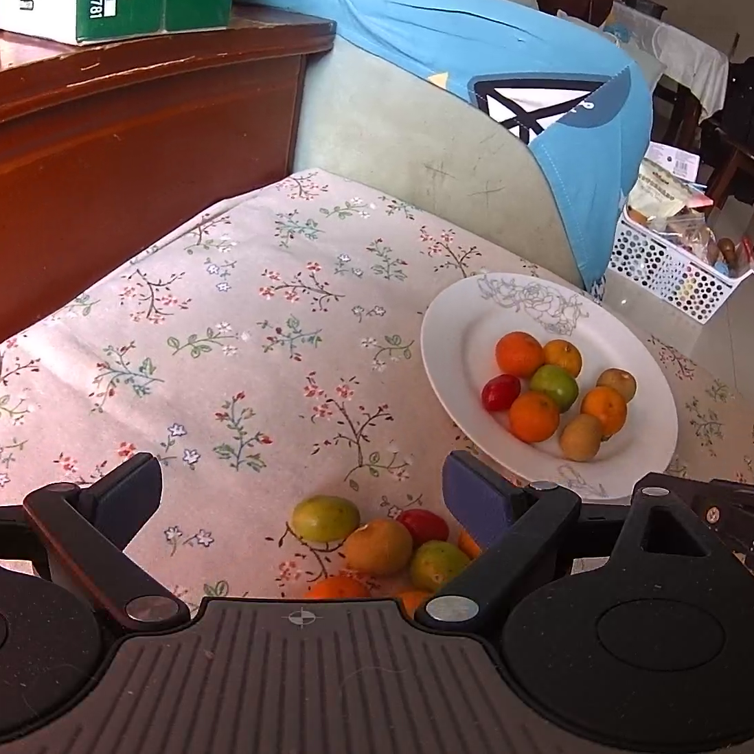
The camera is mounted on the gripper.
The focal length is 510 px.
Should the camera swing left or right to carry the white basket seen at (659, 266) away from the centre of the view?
Left.
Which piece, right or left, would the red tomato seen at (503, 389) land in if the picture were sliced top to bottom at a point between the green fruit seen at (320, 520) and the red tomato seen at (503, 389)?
Right.
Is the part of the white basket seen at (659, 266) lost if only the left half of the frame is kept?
Yes.
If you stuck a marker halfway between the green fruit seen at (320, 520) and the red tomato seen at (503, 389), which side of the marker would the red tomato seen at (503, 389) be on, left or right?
Right.
